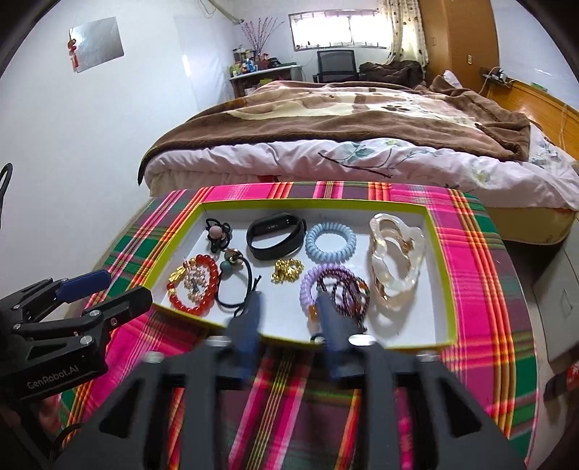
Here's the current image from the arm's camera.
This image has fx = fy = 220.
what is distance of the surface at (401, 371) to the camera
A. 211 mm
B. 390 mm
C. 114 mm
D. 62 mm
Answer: D.
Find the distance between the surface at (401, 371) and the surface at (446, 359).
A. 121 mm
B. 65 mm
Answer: A.
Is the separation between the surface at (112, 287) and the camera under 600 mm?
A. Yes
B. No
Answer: A.
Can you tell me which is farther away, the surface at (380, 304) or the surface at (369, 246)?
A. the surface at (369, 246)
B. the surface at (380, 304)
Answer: A.
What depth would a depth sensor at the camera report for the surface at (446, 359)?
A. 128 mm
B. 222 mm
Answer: A.
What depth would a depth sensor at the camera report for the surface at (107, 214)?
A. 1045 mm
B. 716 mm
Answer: A.
